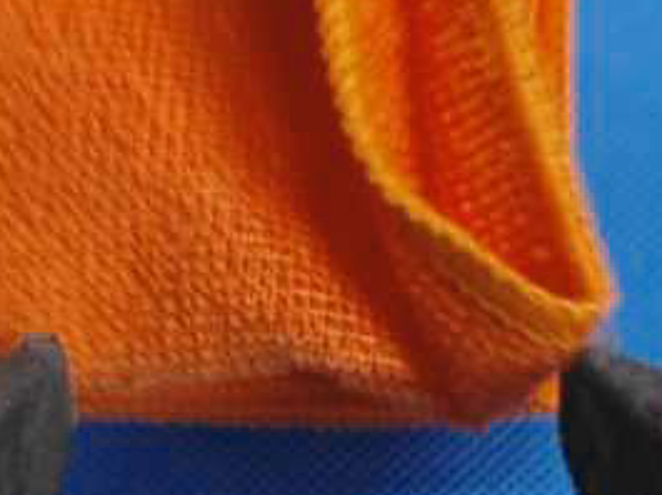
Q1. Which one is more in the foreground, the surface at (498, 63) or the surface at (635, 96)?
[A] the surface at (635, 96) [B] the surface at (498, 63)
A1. [B]

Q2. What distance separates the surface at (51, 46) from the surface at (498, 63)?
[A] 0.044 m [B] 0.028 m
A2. [A]

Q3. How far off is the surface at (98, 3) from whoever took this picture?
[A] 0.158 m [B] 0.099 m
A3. [A]

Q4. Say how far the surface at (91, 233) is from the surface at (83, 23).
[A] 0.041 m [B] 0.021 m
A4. [B]

